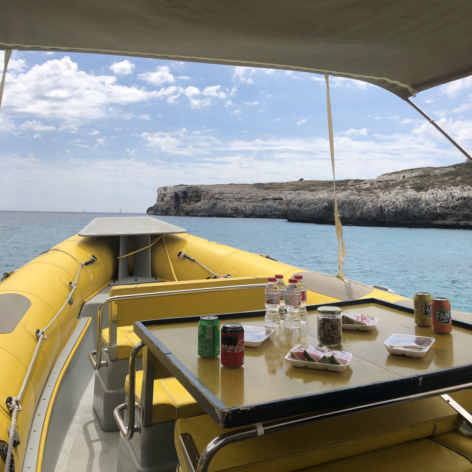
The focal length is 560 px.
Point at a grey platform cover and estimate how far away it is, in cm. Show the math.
Position in the image: (129, 226)
Edges: (79, 231), (185, 229)
Apparent span = sqrt((185 - 79)^2 + (231 - 229)^2) = 106 px
Real span ≈ 90.4 cm
Depth = focal length * real span / apparent span = 560 * 90.4 / 106 = 477.6 cm
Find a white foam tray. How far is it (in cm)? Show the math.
Position in the image: (318, 364)
Edges: (288, 362), (348, 366)
Apparent span = sqrt((348 - 288)^2 + (366 - 362)^2) = 60 px
Real span ≈ 17.2 cm
Depth = focal length * real span / apparent span = 560 * 17.2 / 60 = 160.5 cm
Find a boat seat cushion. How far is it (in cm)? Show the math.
Position in the image: (167, 399)
Edges: (125, 380), (201, 414)
Apparent span = sqrt((201 - 125)^2 + (414 - 380)^2) = 83 px
Real span ≈ 29.8 cm
Depth = focal length * real span / apparent span = 560 * 29.8 / 83 = 201.1 cm
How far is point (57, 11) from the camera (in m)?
1.892
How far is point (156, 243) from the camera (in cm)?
503.4
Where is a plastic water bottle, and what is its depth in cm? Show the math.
Position in the image: (272, 304)
Edges: (271, 277), (272, 327)
Apparent span = sqrt((272 - 271)^2 + (327 - 277)^2) = 50 px
Real span ≈ 18.6 cm
Depth = focal length * real span / apparent span = 560 * 18.6 / 50 = 208.3 cm
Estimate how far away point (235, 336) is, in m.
1.608
